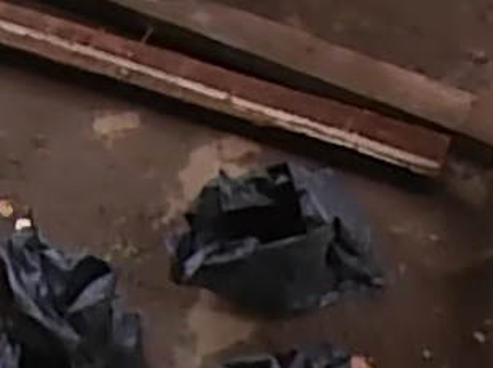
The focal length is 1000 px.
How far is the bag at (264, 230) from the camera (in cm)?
103.1
